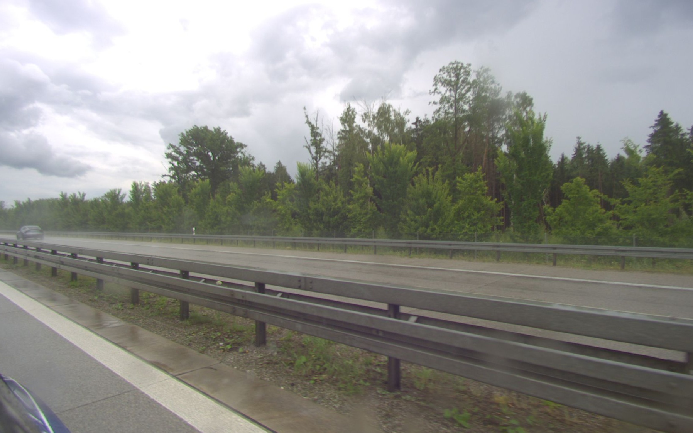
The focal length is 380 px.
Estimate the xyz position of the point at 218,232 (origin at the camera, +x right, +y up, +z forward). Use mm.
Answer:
(-11251, -1348, 33862)

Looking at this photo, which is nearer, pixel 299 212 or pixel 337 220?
pixel 337 220

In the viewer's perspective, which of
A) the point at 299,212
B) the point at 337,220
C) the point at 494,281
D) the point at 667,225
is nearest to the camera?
the point at 494,281

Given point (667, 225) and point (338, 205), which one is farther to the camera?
point (338, 205)

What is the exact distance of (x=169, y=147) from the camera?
234ft

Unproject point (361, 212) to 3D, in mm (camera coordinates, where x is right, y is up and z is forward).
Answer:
(946, 249, 24041)

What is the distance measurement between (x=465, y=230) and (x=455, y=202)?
1733mm

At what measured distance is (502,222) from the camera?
1936 centimetres

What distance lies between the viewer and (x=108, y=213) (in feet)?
165

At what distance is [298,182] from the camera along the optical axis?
26872mm

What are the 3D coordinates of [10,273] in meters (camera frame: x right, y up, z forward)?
(-10.55, -1.75, 11.99)

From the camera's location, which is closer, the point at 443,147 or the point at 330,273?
the point at 330,273

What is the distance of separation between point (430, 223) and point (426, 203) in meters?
1.14

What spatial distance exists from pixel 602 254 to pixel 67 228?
7391 cm

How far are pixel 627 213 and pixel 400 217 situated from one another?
33.1ft

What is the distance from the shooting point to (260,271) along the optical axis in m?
12.9

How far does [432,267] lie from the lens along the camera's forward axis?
13604 mm

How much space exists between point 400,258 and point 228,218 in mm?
21679

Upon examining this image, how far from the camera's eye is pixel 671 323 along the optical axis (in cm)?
213

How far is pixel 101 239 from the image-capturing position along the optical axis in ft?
146

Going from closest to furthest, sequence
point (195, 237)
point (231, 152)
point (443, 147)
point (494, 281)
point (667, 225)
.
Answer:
point (494, 281), point (667, 225), point (195, 237), point (443, 147), point (231, 152)

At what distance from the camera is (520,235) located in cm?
1794

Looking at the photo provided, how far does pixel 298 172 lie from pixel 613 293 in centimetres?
2137
